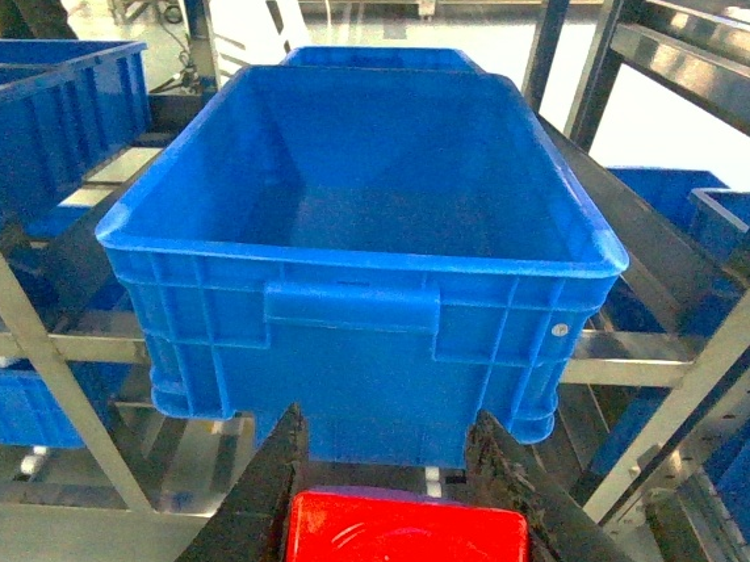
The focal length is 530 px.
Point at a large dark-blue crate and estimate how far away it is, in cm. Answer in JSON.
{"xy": [286, 206], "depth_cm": 69.9}
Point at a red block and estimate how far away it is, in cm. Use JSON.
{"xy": [380, 550], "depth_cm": 6.4}
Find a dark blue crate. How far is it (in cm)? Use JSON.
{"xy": [721, 213], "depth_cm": 78.0}
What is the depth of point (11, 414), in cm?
84.1
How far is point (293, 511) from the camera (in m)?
0.071
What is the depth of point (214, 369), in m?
0.358
